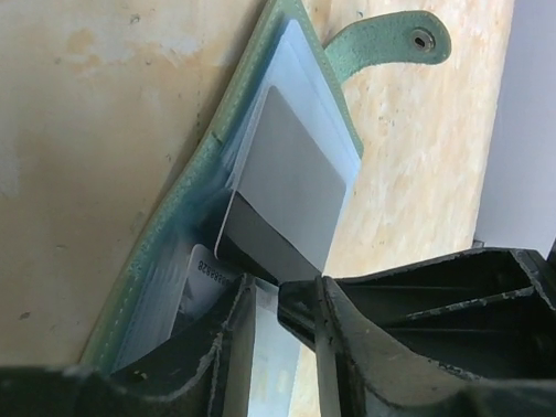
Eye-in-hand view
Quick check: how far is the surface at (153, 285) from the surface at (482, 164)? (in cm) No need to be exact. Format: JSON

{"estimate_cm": 50}

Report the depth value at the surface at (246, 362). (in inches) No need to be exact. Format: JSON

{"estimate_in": 5}

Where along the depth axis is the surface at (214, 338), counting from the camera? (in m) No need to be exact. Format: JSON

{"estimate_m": 0.09}

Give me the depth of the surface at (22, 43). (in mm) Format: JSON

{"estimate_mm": 92}

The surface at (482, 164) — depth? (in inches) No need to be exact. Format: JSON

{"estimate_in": 21}

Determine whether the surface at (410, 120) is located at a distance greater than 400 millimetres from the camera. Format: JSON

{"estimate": false}

